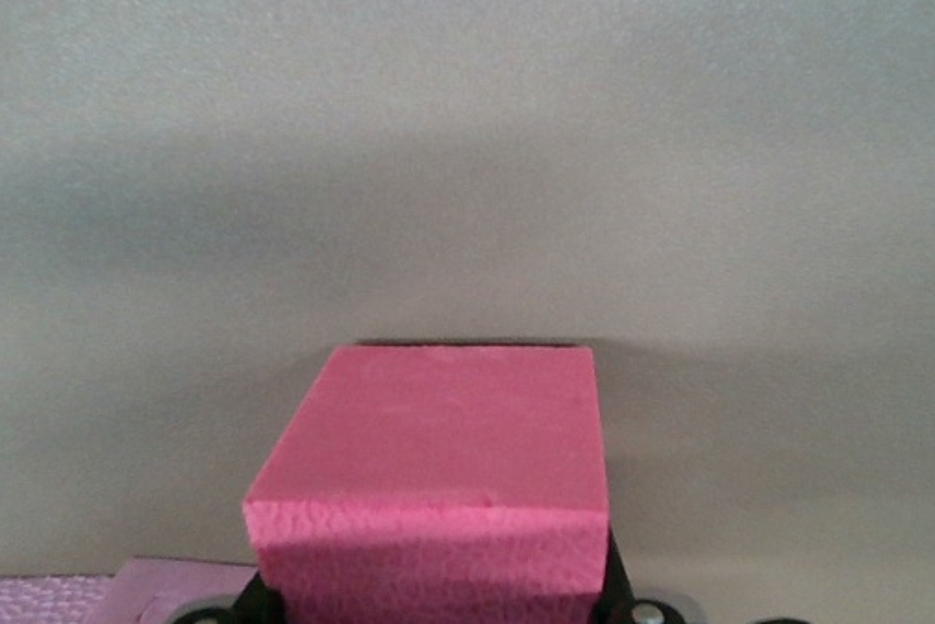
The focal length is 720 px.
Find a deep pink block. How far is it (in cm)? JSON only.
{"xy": [428, 497], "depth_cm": 11.4}
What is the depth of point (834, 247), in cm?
16.2
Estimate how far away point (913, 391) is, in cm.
17.3
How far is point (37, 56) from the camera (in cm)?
15.6
